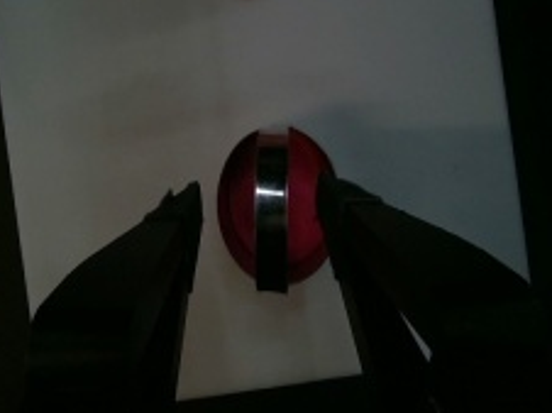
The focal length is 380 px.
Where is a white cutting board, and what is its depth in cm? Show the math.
Location: (128, 74)
Opposite edges: (8, 130), (497, 63)
Size in the image = sqrt((497 - 8)^2 + (130 - 63)^2) = 494 px
Real size: about 26.5 cm
Depth = focal length * real size / size in the image = 380 * 26.5 / 494 = 20.4 cm
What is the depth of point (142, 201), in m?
0.21
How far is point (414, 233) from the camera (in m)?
0.09
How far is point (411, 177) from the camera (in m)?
0.20
